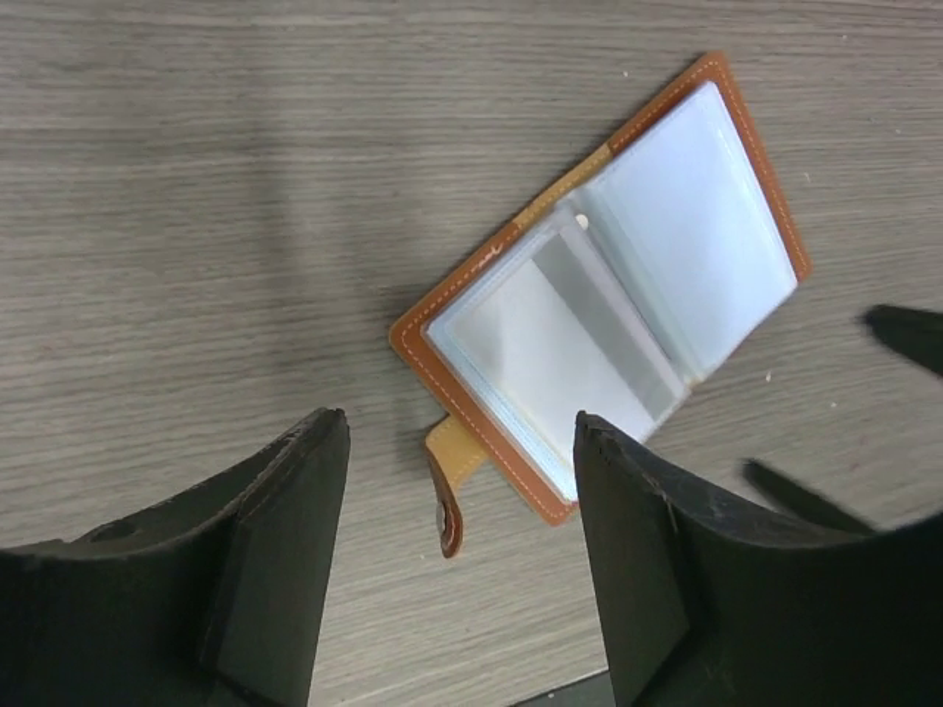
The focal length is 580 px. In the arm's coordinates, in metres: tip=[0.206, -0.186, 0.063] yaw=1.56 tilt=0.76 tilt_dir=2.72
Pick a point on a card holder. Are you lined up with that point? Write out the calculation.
Card holder: pixel (430, 339)
Spot straight below the gripper: (406, 383)
Gap right in the picture ~ 0.009 m
Gap up in the picture ~ 0.015 m
Picture right, in the arm's axes = (cos(yaw), sin(yaw)) = (cos(1.56), sin(1.56)) = (0.011, 1.000)
Picture up, in the arm's axes = (-sin(yaw), cos(yaw)) = (-1.000, 0.011)
Move = gap right * picture right + gap up * picture up = 0.009 * (0.011, 1.000) + 0.015 * (-1.000, 0.011) = (-0.015, 0.009) m
Target = tip + move = (0.206, -0.186) + (-0.015, 0.009) = (0.191, -0.177) m
Distance to move = sqrt((-0.015)**2 + 0.009**2) = 0.017 m
Lined up (within 0.02 m)? 0.017 < 0.02, so yes
